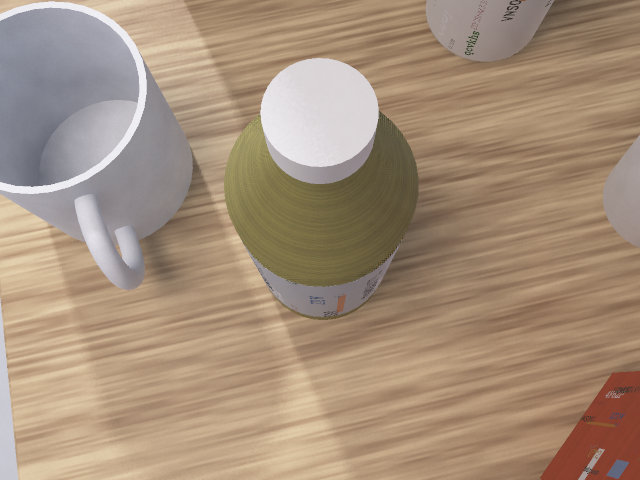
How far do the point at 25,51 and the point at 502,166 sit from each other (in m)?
0.25

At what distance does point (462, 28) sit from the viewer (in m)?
0.33

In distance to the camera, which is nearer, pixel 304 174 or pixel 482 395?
pixel 304 174

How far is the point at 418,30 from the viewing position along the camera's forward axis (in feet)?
1.18

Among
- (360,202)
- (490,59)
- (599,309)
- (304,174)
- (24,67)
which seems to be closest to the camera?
(304,174)

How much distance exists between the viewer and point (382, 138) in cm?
18.5

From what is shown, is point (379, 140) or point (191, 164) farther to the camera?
point (191, 164)

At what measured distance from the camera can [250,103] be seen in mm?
349

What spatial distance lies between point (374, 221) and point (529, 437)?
179mm

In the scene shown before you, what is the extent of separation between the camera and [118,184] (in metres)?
0.26

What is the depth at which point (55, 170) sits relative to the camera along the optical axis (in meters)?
0.34

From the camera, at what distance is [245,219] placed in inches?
7.70

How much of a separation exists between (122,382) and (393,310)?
145mm

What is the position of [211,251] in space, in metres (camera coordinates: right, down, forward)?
(-0.059, 0.006, 0.328)

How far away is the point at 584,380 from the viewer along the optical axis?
310 millimetres

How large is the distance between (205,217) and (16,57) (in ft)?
0.39

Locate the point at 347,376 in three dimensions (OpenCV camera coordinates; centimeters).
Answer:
(1.4, 7.0, 31.1)
